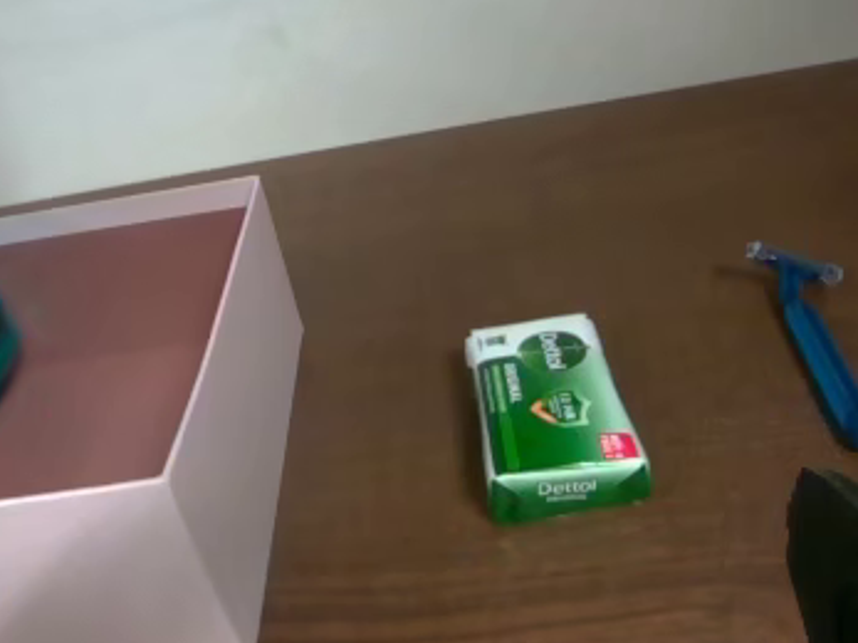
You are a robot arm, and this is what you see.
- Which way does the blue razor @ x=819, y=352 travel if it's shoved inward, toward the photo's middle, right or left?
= left
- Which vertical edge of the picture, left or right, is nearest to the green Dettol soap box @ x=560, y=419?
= right
